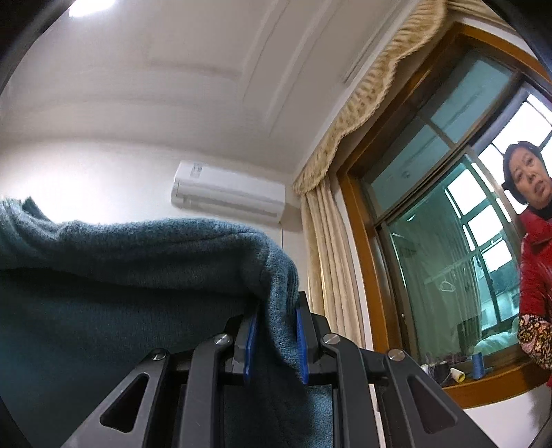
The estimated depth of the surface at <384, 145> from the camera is 1329 mm.
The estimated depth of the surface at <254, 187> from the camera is 1607 mm.
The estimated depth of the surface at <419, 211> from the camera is 1029 mm.
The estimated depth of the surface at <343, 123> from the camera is 1372 mm.
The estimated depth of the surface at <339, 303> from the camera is 1172 mm.
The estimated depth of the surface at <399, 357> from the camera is 57 mm.
